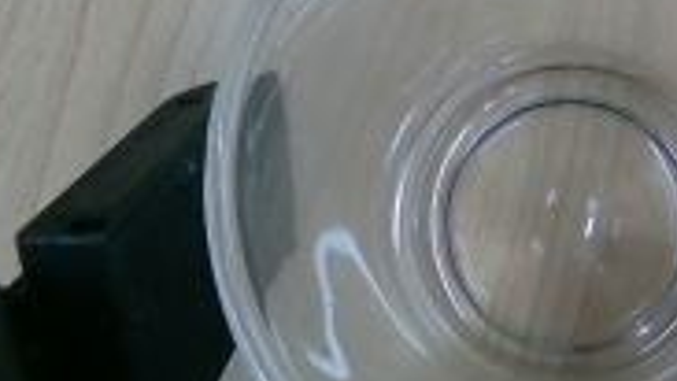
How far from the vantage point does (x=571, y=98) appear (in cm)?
15.3

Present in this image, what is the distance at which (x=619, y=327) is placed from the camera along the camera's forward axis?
0.140m

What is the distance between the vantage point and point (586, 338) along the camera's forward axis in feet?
0.462

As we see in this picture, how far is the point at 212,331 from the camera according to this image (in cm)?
8.9

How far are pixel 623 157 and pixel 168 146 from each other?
3.74 inches

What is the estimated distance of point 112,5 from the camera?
17.9 cm

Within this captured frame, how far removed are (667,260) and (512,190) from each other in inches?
1.25

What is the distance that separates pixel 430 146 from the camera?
157 millimetres

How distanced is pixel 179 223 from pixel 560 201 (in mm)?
88

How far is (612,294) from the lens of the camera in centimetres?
14.2

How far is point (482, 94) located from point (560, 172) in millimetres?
22

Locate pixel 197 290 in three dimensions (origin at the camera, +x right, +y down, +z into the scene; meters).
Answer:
(-0.013, 0.010, 0.086)

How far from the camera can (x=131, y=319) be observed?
0.075 m

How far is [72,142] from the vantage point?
17.7 cm

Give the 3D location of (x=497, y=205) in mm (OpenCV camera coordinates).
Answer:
(30, 3, 152)

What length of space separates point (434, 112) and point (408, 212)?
21 millimetres

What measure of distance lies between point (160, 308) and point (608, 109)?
4.06 inches

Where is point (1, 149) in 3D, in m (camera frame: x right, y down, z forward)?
(-0.067, -0.009, 0.181)
